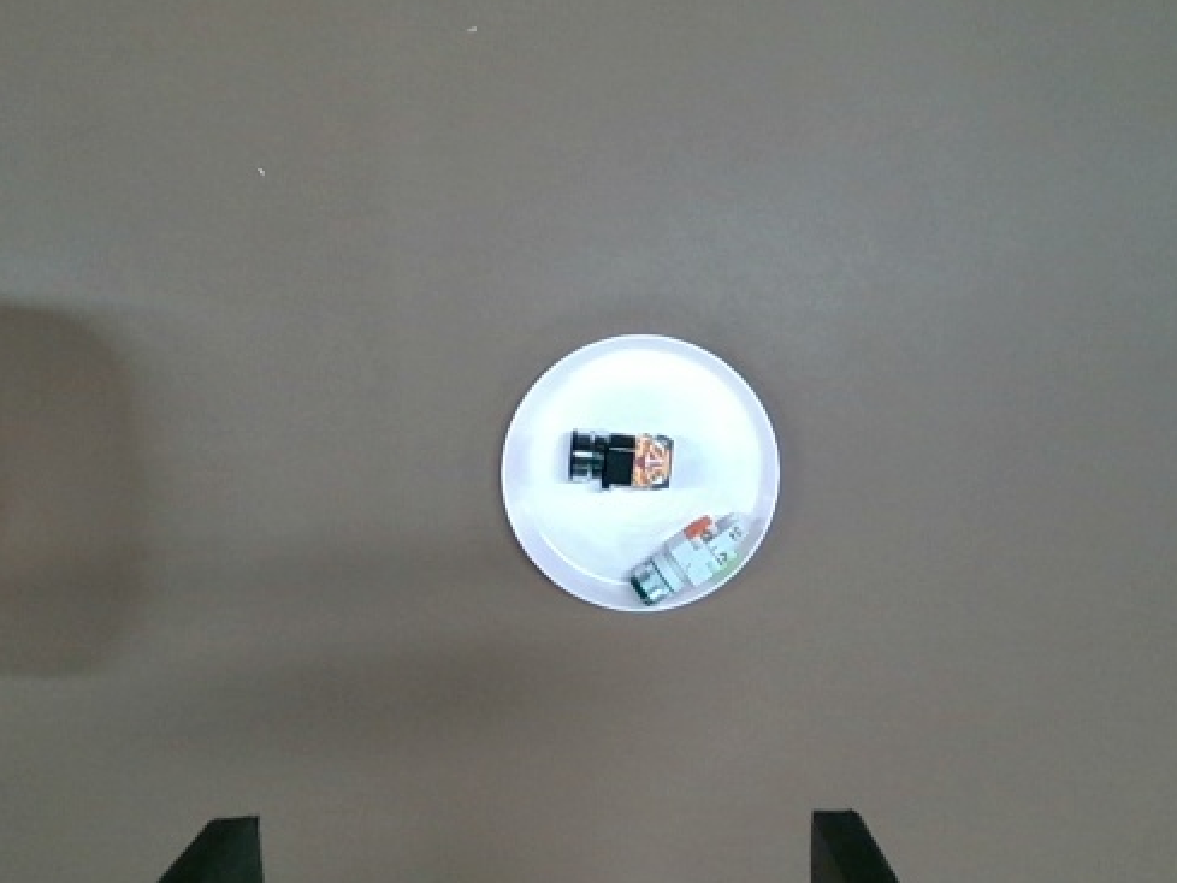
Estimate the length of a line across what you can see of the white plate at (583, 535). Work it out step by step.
Real size ≈ 18.5 cm
Opposite edges: (501, 472), (778, 472)
Apparent size = 778 − 501 = 277 px
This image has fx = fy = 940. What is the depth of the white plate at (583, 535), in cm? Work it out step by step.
Depth = focal length × real size / apparent size = 940 × 18.5 / 277 = 62.8 cm
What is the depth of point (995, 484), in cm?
63.6
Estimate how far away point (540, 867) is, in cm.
66.8
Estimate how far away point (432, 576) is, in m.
0.646
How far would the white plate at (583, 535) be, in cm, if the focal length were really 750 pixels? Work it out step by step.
Depth = focal length × real size / apparent size = 750 × 18.5 / 277 = 50.1 cm
